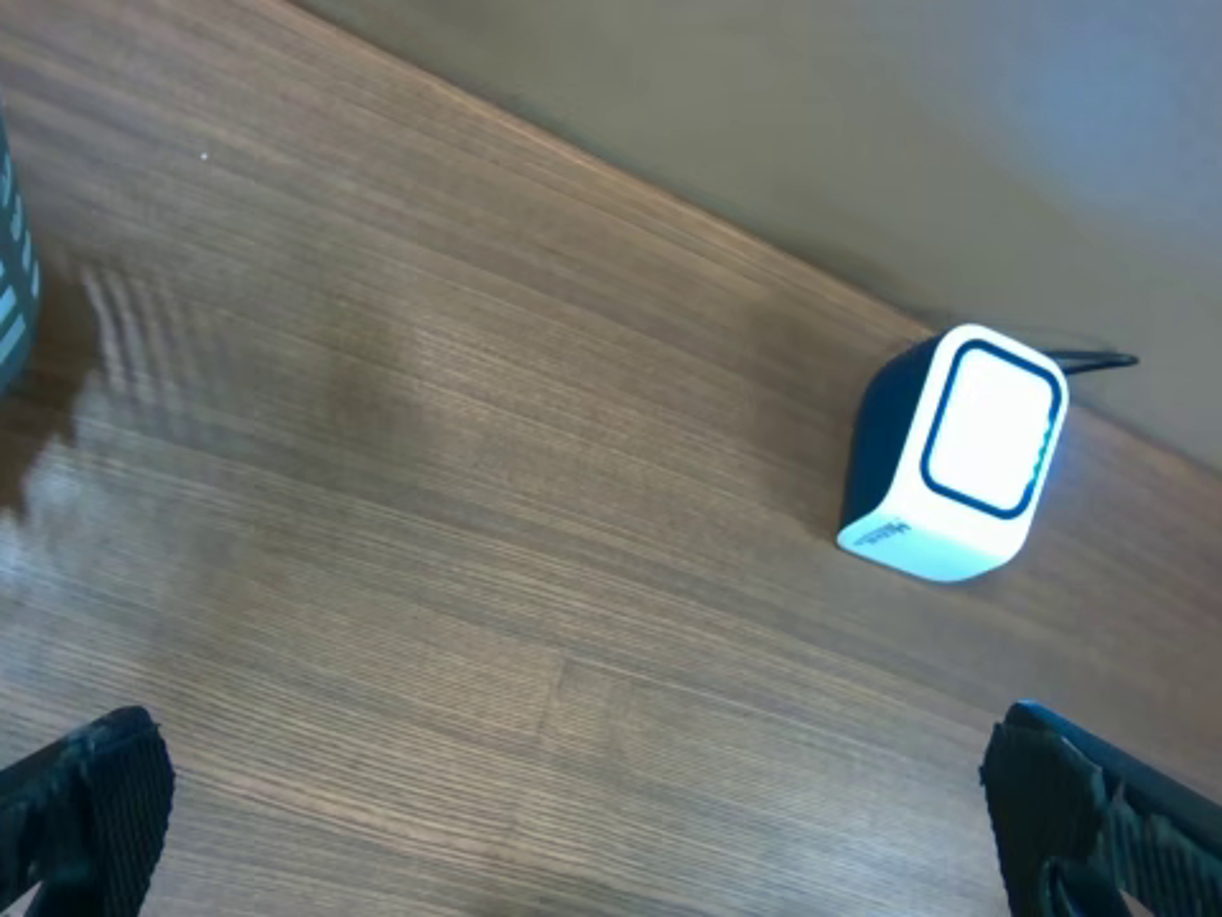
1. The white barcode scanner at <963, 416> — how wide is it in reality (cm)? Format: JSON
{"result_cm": 10.1}
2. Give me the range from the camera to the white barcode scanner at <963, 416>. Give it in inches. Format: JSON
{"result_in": 16.8}
